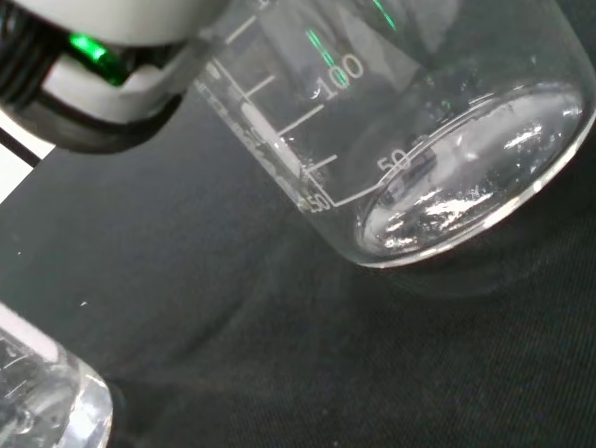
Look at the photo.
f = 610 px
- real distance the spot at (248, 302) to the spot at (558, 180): 0.083 metres
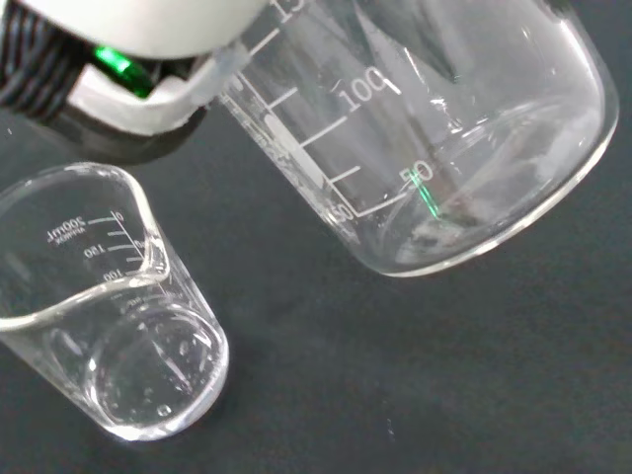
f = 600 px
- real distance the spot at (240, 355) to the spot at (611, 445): 0.152 metres
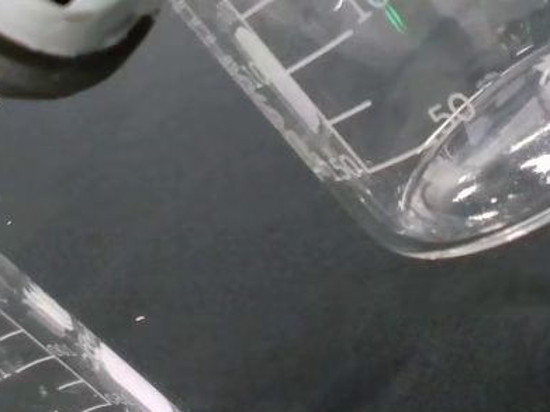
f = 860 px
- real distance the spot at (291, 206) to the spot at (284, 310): 0.045 metres
